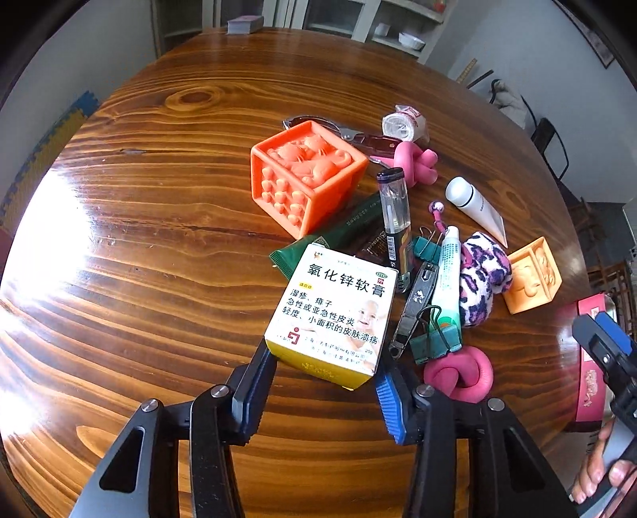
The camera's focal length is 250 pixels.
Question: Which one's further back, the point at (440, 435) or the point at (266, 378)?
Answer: point at (266, 378)

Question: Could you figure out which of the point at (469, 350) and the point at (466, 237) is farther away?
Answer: point at (466, 237)

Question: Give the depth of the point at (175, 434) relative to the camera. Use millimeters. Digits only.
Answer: 61

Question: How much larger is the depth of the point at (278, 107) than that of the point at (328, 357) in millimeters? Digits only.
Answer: 133

